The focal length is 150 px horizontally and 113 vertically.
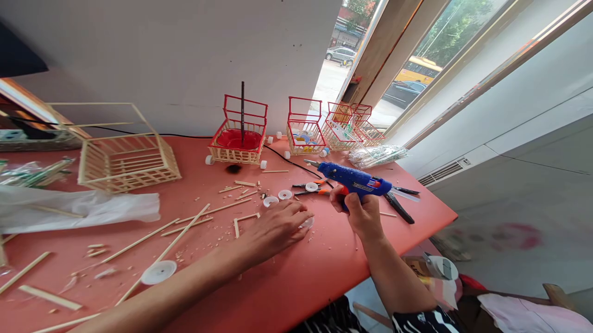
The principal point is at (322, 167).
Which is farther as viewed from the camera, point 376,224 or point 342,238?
point 342,238

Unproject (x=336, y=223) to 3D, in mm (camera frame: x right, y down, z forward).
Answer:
(32, 168, 337)

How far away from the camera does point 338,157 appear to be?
53.4 cm

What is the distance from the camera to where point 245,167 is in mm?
394

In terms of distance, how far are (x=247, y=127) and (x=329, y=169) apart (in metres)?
0.357

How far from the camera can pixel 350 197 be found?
0.663ft

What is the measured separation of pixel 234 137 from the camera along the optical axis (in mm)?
388

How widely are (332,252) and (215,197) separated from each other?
0.282 m

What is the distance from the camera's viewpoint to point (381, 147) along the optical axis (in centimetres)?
53.5

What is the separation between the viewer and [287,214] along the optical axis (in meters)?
0.244

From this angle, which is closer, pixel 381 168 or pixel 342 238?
pixel 342 238

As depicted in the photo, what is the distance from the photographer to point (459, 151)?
49.1 centimetres

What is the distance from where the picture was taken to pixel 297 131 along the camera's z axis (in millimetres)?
473

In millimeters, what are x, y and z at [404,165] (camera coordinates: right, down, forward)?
(370, -16, 670)

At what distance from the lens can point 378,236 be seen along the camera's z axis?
0.234 m

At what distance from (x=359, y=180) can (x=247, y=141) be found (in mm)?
337

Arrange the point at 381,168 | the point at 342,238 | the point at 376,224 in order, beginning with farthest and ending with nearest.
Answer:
1. the point at 381,168
2. the point at 342,238
3. the point at 376,224

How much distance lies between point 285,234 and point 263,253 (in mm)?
39

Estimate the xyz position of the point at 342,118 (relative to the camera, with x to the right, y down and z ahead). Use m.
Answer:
(0.089, -0.303, 0.672)

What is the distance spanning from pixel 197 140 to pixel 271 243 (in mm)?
403

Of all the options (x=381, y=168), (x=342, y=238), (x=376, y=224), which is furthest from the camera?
(x=381, y=168)

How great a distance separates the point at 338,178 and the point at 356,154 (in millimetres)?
305

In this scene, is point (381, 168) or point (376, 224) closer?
point (376, 224)
